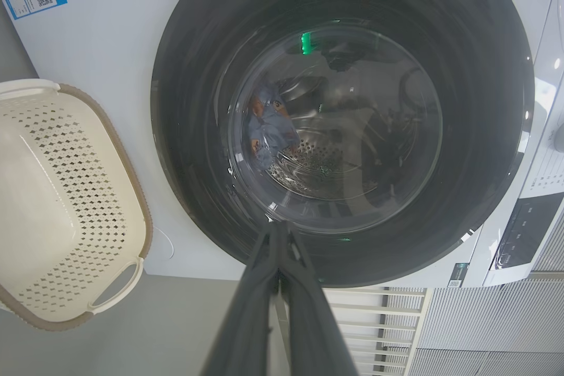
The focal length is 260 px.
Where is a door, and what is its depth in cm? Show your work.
Location: (474, 208)
Edges: (155, 143), (518, 143)
Apparent size = 518 − 155 = 363 px
True size ≈ 44.1 cm
Depth = focal length × true size ÷ apparent size = 260 × 44.1 ÷ 363 = 31.6 cm
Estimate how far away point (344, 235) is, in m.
0.393
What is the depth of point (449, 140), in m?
0.304
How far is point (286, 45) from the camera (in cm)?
31.5
